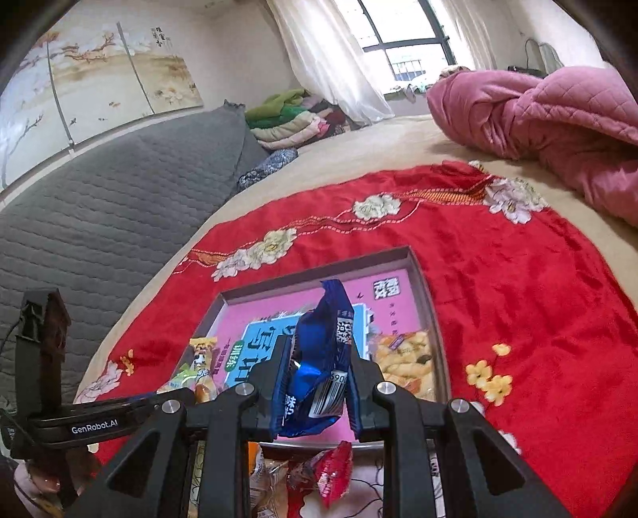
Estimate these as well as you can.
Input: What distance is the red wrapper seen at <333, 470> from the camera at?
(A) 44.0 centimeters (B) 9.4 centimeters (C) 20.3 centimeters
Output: B
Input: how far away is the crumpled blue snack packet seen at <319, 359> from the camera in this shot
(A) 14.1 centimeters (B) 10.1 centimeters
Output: B
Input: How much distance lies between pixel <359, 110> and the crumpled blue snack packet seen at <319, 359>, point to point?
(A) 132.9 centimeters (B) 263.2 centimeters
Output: B
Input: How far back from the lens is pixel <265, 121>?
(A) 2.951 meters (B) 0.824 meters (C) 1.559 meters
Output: C
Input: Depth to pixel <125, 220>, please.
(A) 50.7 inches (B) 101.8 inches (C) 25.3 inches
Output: C
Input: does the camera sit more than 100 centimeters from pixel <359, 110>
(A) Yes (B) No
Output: A
